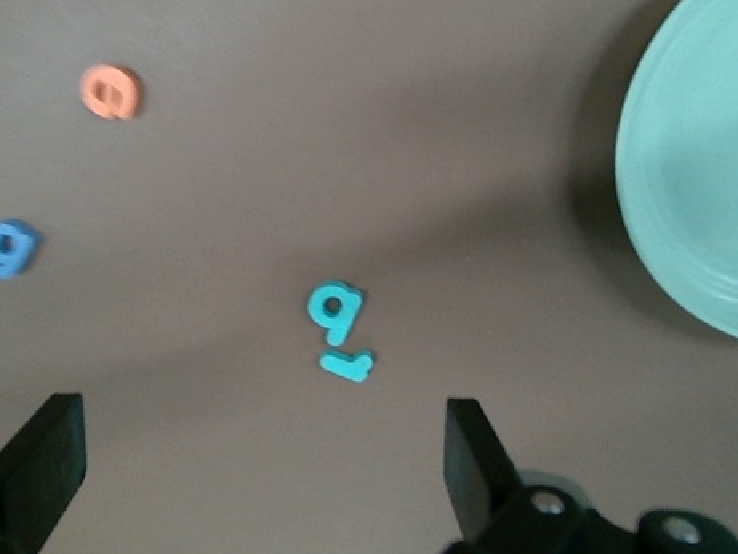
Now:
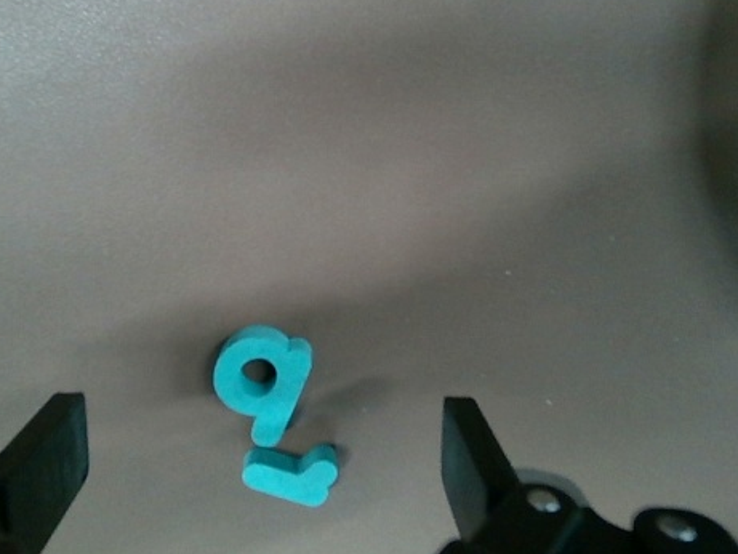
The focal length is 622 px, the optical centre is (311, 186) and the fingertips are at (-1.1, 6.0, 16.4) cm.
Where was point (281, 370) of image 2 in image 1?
[345, 304]
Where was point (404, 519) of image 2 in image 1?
[409, 392]
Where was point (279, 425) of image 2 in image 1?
[342, 334]
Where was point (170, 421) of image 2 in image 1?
[283, 328]
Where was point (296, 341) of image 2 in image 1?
[354, 290]
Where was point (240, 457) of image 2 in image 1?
[320, 350]
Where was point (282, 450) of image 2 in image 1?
[342, 350]
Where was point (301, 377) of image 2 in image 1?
[355, 308]
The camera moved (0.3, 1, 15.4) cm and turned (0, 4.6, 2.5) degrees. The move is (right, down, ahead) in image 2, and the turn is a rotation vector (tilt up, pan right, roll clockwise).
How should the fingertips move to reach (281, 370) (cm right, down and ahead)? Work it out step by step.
Match in image 1: (345, 304)
Lens distortion: small
With the camera's turn undone = (345, 304) rotated by (0, -4.6, -2.5) degrees = (300, 303)
Disparity in y = 303 − 370 = -67 px
Pixels from centre = 303 − 186 = 117 px
Depth = (focal length × move down − pixels from centre × move ahead) / disparity = (622 × 1 − 117 × 15.4) / (-67) = (622 − 1801.8) / (-67) = -1179.8 / (-67) = 17.6 cm
Right of the camera = (x − centre x) × depth / focal length = (281 − 311) × 17.6 / 622 = -0.8 cm
Down from the camera = (y − centre y) × depth / focal length = (370 − 186) × 17.6 / 622 = 5.2 cm
From the fingertips = (right, down, depth) − fingertips = (-0.8, 5.2, 17.6) − (-1.1, 6.0, 16.4) = (0.3, -0.8, 1.2) cm
Between the fingers? maybe
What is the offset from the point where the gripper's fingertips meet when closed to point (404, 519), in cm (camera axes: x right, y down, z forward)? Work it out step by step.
Match in image 1: (409, 392)
Lens distortion: small
With the camera's turn undone = (409, 392) rotated by (0, -4.6, -2.5) degrees = (367, 387)
Disparity in y = 387 − 519 = -132 px
Pixels from centre = 387 − 186 = 201 px
Depth = (focal length × move down − pixels from centre × move ahead) / disparity = (622 × 1 − 201 × 15.4) / (-132) = (622 − 3095.4) / (-132) = -2473.4 / (-132) = 18.7 cm
Right of the camera = (x − centre x) × depth / focal length = (404 − 311) × 18.7 / 622 = 2.8 cm
Down from the camera = (y − centre y) × depth / focal length = (519 − 186) × 18.7 / 622 = 10.0 cm
From the fingertips = (right, down, depth) − fingertips = (2.8, 10.0, 18.7) − (-1.1, 6.0, 16.4) = (3.9, 4.0, 2.3) cm
Between the fingers? no
